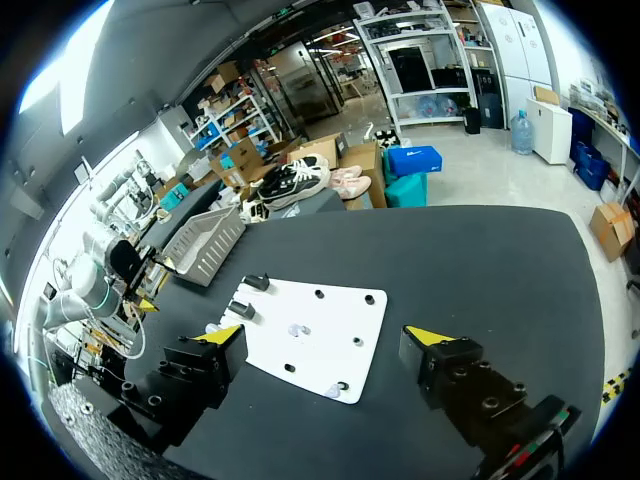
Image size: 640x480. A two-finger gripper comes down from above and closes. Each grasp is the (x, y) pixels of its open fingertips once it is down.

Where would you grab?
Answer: [[252, 300], [267, 270]]

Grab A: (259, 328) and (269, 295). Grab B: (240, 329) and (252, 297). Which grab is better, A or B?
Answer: B

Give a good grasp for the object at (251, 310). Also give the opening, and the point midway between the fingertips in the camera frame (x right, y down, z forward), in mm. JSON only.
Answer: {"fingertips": [[240, 327], [249, 297]], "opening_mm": 61, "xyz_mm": [-143, 111, 352]}

